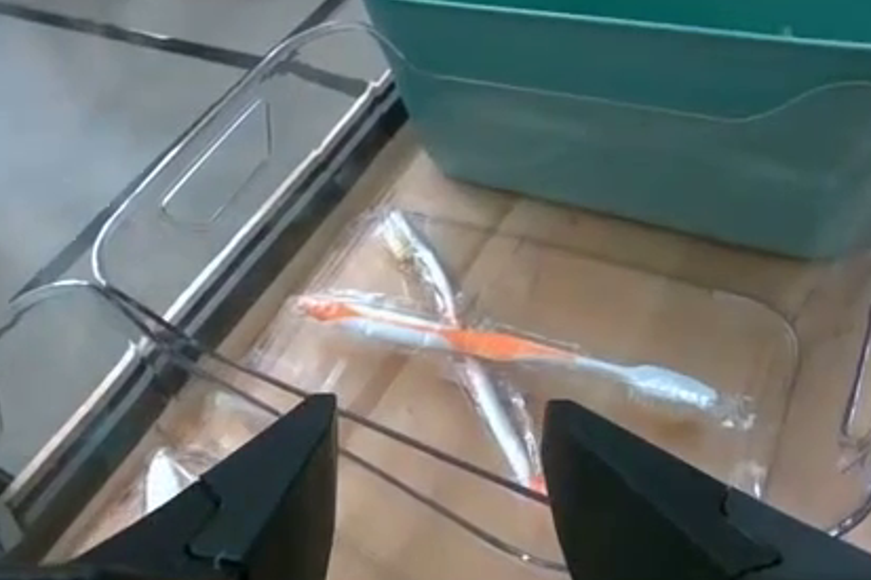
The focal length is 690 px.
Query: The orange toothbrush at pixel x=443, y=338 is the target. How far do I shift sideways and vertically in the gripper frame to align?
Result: Right 1.6cm and down 5.5cm.
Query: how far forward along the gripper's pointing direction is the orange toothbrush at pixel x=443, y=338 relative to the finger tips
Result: Approximately 18.8cm.
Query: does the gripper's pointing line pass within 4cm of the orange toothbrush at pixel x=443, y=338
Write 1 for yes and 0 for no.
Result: 0
